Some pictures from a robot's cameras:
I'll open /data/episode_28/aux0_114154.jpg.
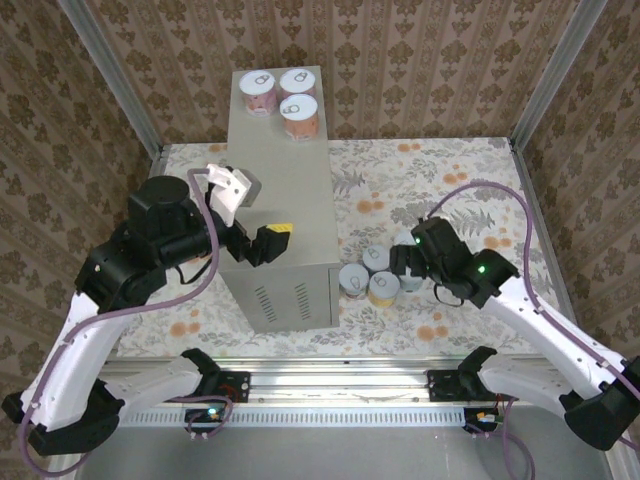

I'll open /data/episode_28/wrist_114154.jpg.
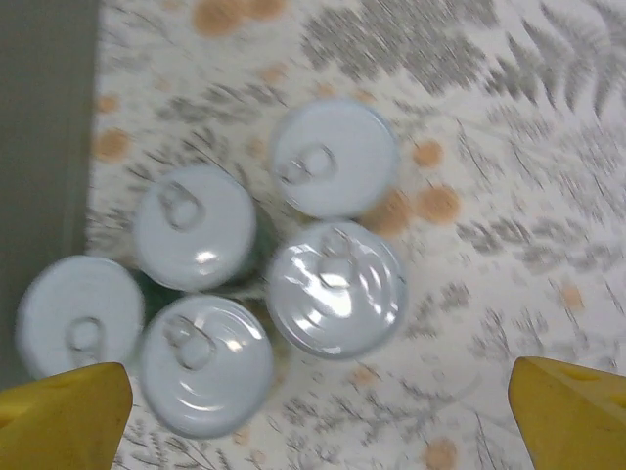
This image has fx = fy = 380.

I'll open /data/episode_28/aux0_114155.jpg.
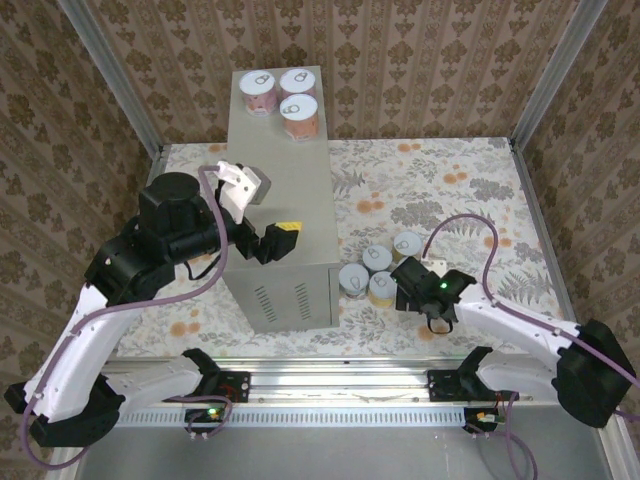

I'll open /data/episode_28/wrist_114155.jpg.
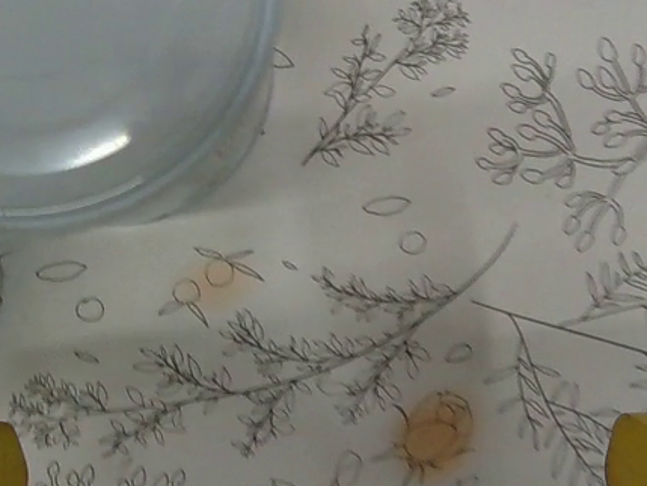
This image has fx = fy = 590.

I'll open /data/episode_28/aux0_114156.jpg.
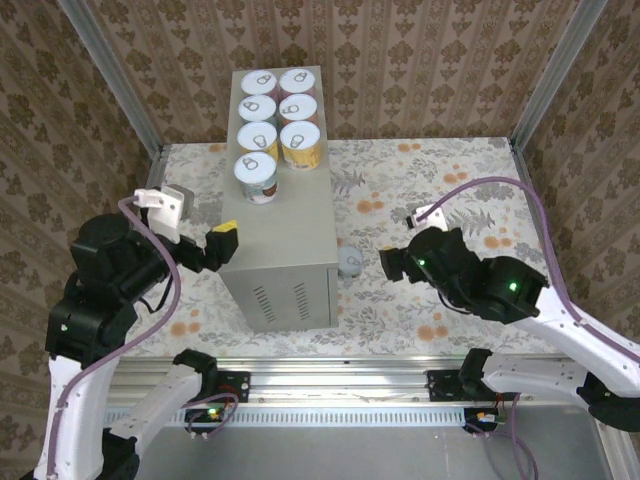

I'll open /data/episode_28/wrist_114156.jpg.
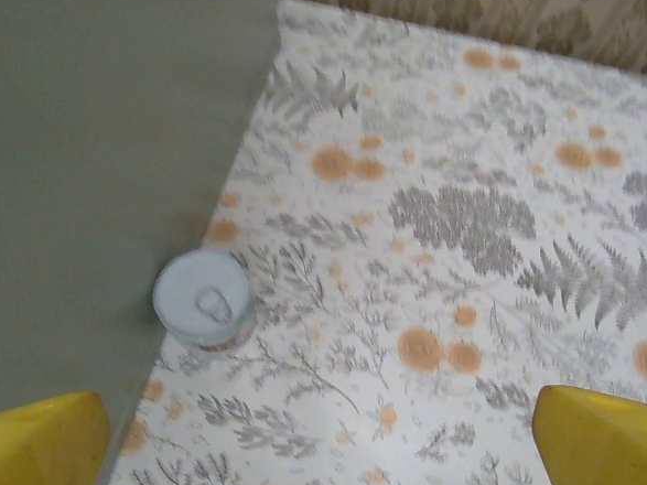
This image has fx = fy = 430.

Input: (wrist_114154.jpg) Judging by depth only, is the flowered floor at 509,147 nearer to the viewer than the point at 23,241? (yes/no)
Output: no
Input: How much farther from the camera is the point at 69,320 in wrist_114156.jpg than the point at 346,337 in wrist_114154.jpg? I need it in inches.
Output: 1.4 inches
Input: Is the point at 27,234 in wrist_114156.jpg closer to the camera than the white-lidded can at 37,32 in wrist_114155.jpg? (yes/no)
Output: no
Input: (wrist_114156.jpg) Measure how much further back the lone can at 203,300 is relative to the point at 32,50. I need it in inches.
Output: 6.5 inches
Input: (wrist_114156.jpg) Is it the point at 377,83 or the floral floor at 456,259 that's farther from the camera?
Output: the point at 377,83
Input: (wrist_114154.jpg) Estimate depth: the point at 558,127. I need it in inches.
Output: 10.8 inches
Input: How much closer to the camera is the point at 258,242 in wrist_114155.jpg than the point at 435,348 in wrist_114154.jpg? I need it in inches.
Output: 4.3 inches
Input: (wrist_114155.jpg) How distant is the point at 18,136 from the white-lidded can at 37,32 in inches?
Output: 0.6 inches
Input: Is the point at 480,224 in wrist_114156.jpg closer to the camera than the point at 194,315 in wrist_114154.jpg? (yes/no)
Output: no
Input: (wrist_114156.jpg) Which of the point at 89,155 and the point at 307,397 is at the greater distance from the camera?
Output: the point at 307,397
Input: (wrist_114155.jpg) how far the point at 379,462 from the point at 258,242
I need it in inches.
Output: 2.5 inches
